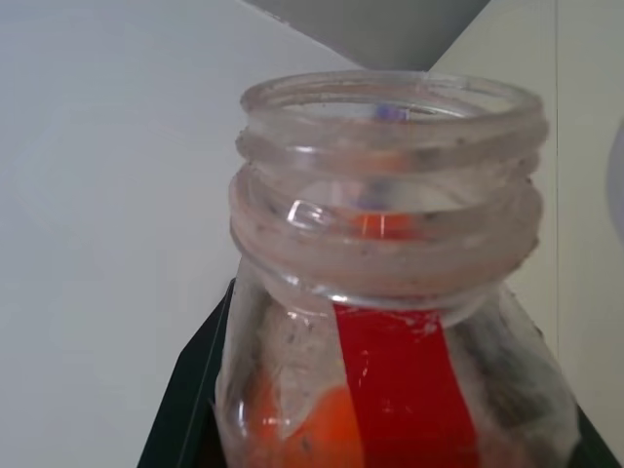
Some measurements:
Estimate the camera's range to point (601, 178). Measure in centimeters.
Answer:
27.0
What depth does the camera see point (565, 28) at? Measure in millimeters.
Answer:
379
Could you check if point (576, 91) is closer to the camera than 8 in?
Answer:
no
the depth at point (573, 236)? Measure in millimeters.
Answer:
269
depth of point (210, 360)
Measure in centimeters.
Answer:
6.8
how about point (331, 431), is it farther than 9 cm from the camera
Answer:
no
